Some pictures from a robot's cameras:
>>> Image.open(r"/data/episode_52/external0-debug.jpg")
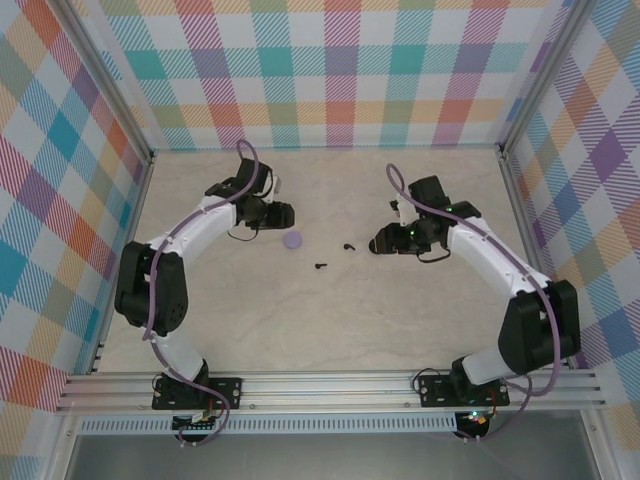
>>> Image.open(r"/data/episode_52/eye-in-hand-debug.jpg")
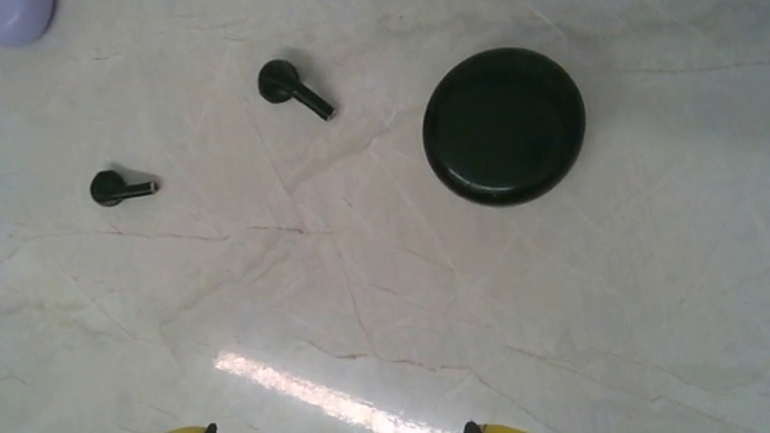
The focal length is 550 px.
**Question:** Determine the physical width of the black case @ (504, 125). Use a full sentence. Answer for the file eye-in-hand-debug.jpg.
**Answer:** The physical width of the black case @ (504, 125) comes out to 48 mm.

